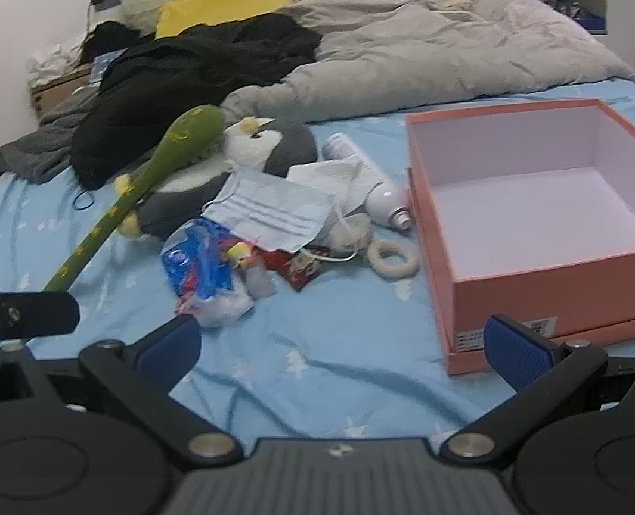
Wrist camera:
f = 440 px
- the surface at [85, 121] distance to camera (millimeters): 830
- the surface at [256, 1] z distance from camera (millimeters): 1715
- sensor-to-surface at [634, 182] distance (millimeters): 475
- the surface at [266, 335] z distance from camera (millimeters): 470
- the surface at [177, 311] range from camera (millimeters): 482
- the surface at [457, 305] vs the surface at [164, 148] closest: surface at [457, 305]
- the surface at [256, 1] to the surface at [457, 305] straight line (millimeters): 1847
